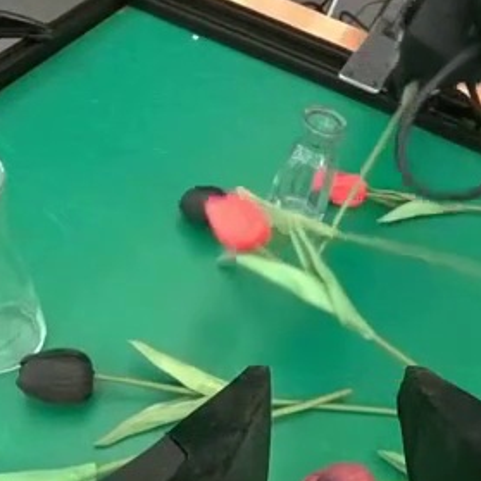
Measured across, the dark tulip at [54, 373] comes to 3.1 cm.
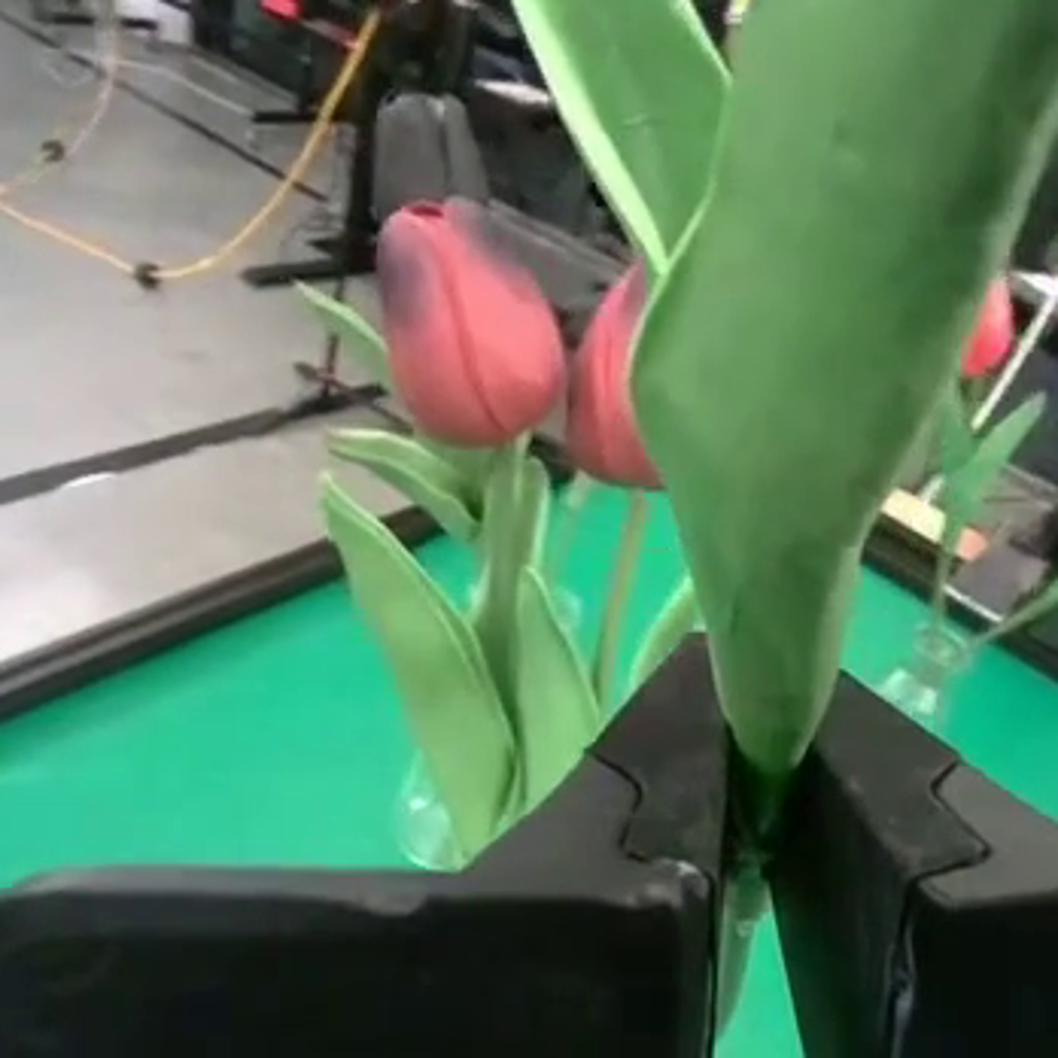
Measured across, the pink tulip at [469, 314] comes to 2.9 cm.
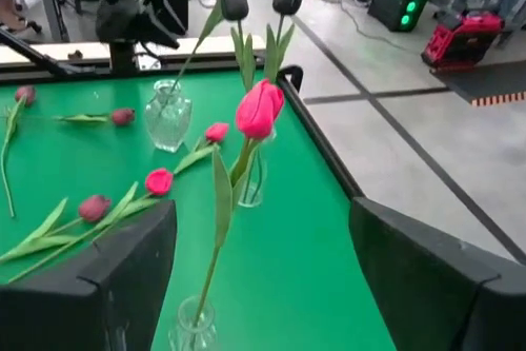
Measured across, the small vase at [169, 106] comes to 8.0 cm.
